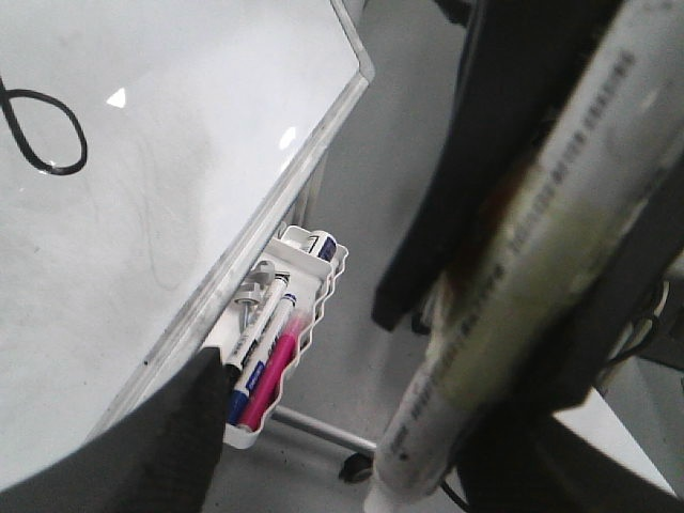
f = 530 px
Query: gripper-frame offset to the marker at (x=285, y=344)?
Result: left: 0.047 m / down: 0.189 m / forward: 0.316 m
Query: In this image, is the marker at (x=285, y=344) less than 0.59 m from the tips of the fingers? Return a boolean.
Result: true
